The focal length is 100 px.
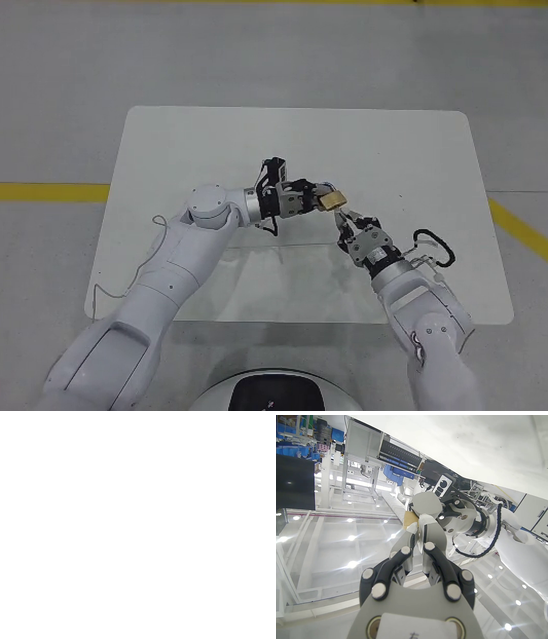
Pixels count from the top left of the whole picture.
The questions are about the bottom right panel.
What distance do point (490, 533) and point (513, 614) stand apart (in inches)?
208.62

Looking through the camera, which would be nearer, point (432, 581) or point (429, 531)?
point (432, 581)

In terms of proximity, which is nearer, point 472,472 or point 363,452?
point 472,472

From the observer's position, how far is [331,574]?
8.450 ft

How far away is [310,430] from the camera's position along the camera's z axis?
193.2 cm

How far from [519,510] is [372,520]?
15.802 ft

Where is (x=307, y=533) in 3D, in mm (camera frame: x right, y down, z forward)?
(-3492, 374, 3086)

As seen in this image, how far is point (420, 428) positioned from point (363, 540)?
4136mm

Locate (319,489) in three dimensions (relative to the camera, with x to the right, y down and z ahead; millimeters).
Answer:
(-4246, -1463, 4304)

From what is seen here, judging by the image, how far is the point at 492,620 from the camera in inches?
112.25

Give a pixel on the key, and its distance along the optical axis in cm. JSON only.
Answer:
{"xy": [418, 530], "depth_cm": 12.4}

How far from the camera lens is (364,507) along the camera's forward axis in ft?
16.877

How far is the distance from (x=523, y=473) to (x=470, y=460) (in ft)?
0.501

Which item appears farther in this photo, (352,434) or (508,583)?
(508,583)

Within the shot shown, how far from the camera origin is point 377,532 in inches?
168.86

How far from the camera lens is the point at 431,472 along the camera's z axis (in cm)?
395.4

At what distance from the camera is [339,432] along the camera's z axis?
2.983 metres

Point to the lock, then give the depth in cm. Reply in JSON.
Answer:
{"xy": [409, 518], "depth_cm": 16.2}

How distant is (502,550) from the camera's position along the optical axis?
235 mm
